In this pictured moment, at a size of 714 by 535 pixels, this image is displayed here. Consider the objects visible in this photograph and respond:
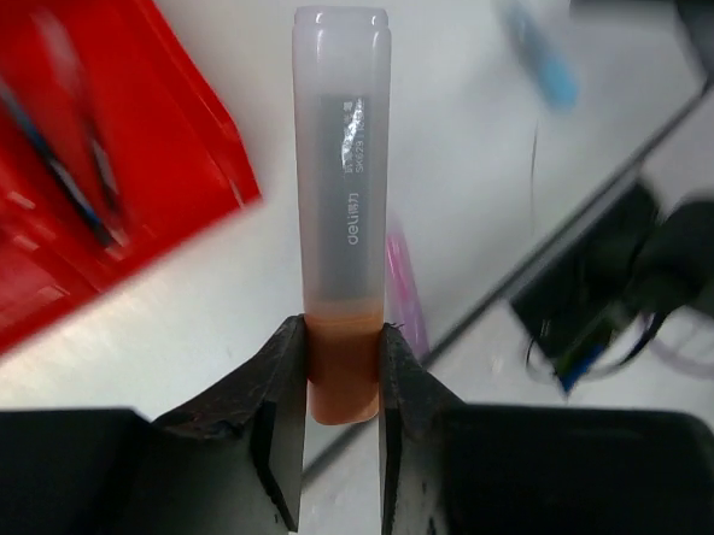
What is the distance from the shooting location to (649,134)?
45.4 cm

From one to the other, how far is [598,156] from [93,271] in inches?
16.78

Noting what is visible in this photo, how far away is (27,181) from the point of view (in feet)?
0.807

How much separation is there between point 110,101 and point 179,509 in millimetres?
325

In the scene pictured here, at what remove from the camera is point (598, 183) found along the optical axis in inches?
17.26

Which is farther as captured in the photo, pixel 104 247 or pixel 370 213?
pixel 104 247

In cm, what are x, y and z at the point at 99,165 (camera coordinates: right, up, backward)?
(-16.8, 6.6, -31.1)

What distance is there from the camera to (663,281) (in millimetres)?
330

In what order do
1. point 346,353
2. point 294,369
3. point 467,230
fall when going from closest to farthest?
point 294,369
point 346,353
point 467,230

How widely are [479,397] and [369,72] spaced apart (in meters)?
0.347

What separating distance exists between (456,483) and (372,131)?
0.093m

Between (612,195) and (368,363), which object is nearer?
(368,363)

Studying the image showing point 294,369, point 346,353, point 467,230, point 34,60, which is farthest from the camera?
point 467,230

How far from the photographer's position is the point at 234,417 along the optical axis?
7.5 cm

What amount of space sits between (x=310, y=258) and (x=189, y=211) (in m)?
0.229

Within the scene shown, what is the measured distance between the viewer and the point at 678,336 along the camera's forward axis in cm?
47.3

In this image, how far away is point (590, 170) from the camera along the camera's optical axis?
435mm

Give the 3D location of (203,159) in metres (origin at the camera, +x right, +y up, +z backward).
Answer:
(-0.106, 0.074, -0.330)

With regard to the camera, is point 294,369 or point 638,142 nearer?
point 294,369

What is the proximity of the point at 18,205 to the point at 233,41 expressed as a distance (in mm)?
181

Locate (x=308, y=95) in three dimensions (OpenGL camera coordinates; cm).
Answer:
(-1.1, 4.0, -11.1)

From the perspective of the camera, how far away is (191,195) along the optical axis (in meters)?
0.328

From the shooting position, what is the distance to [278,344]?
0.394 ft
